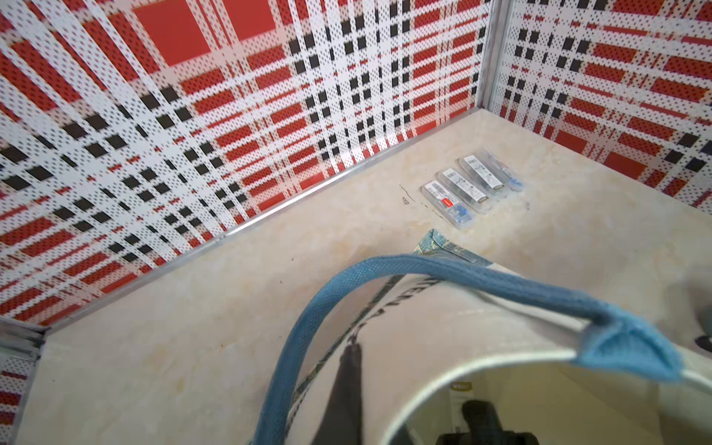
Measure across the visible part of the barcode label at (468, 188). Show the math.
Actual size: about 10.7 cm
Edge pixels: (445, 170), (484, 200)
Size in pixels = sqrt((484 - 445)^2 + (200 - 170)^2) = 49 px
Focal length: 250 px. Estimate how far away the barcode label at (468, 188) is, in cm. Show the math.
Distance = focal length * actual size / size in pixels = 250 * 10.7 / 49 = 54.6 cm
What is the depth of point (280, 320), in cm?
43.0
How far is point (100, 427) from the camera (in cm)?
37.3
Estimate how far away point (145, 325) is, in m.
0.47
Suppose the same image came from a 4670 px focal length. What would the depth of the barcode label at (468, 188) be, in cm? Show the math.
Distance = focal length * actual size / size in pixels = 4670 * 10.7 / 49 = 1019.8 cm
